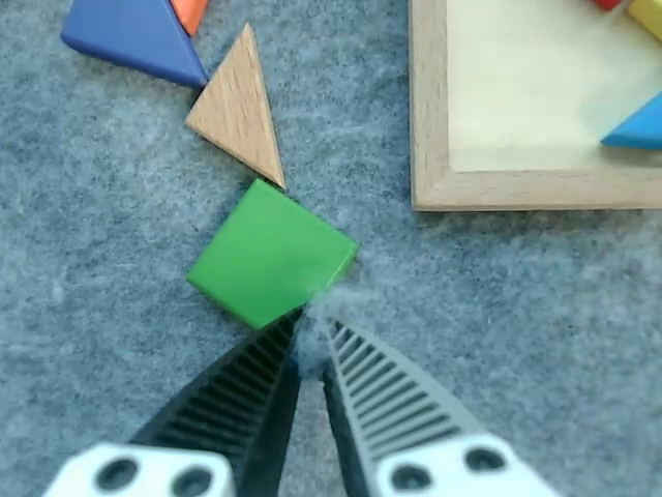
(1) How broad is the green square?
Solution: 1.3 inches.
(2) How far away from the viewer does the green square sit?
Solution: 5.1 inches.
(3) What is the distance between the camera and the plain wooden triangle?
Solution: 5.3 inches.
